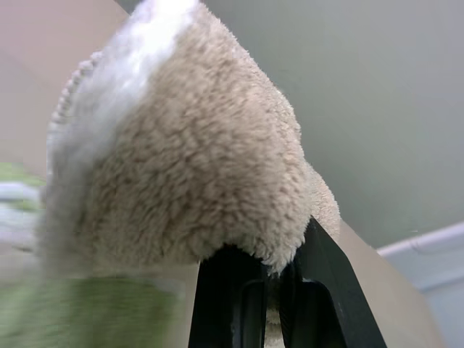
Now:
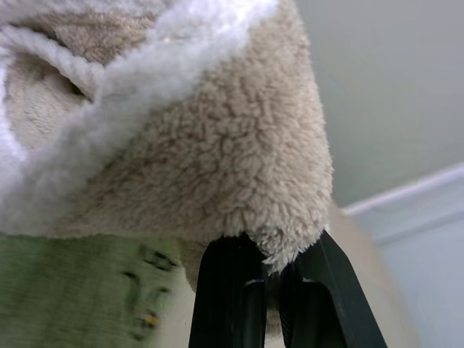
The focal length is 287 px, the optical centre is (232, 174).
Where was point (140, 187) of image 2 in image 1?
moved
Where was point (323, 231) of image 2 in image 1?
on the gripper
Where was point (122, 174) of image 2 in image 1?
moved
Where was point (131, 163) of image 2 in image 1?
moved
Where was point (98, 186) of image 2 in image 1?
moved
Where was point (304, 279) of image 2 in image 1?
on the gripper
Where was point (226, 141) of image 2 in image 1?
moved
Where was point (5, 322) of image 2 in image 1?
out of view
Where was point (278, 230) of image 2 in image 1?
moved
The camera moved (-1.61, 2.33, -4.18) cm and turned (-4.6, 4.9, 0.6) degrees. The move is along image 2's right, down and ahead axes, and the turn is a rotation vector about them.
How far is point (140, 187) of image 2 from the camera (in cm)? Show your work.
Match in image 1: it moved, so can't triangulate
Depth by eye ≈ 6.4 cm
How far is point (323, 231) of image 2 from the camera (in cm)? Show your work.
Match in image 1: it moves with the camera, so can't triangulate
Depth by eye ≈ 7.1 cm
